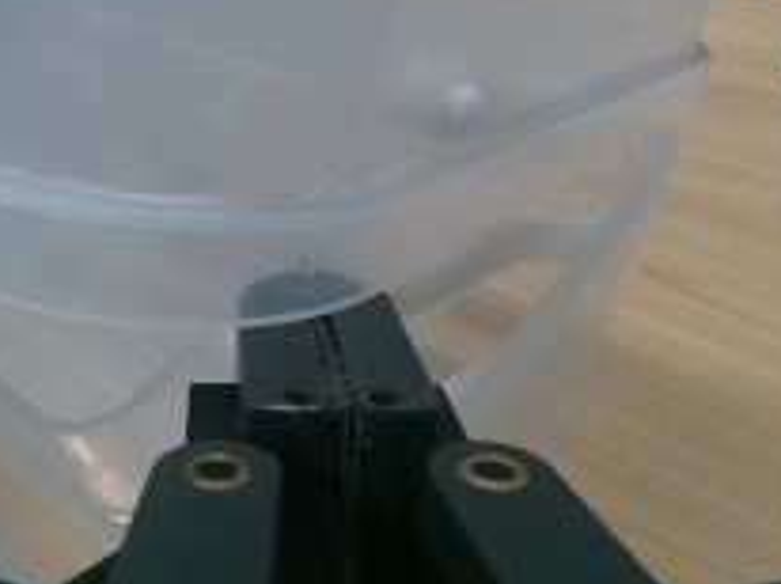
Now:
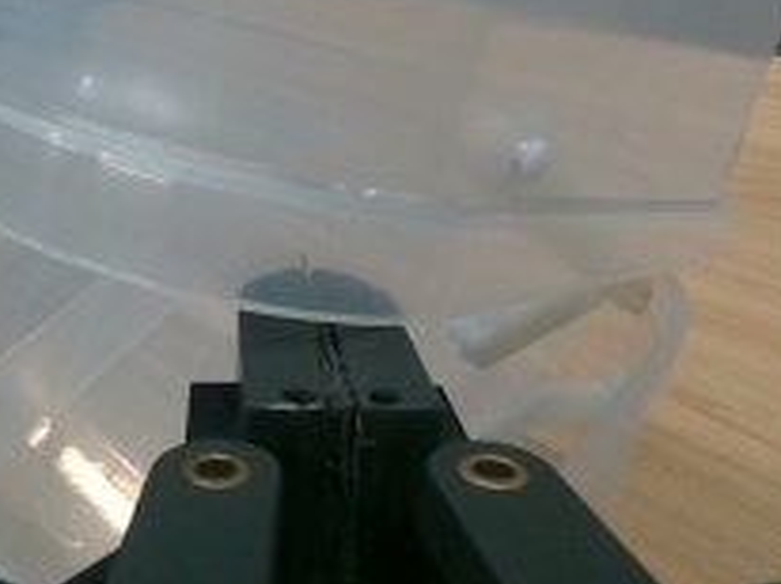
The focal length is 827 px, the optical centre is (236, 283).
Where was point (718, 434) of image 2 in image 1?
[687, 305]
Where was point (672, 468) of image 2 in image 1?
[643, 338]
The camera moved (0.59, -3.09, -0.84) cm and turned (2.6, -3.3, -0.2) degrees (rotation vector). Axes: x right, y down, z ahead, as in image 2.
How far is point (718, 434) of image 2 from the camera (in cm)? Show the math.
Same point in image 1: (687, 305)
Lens distortion: small
With the camera's turn undone = (687, 305) rotated by (-2.6, 3.3, 0.2) degrees = (752, 346)
Parallax in y = 346 - 434 = -88 px
Pixels from centre = 346 - 283 = 63 px
Depth = (focal length × move down - pixels from centre × move ahead) / parallax = (827 × (-3.09) - 63 × (-0.84)) / (-88) = (-2555.43 - (-52.92)) / (-88) = -2502.51 / (-88) = 28.4 cm
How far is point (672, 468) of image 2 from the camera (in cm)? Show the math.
Same point in image 1: (643, 338)
Lens distortion: small
With the camera's turn undone = (643, 338) rotated by (-2.6, 3.3, 0.2) degrees = (706, 380)
Parallax in y = 380 - 468 = -88 px
Pixels from centre = 380 - 283 = 97 px
Depth = (focal length × move down - pixels from centre × move ahead) / parallax = (827 × (-3.09) - 97 × (-0.84)) / (-88) = (-2555.43 - (-81.48)) / (-88) = -2473.95 / (-88) = 28.1 cm
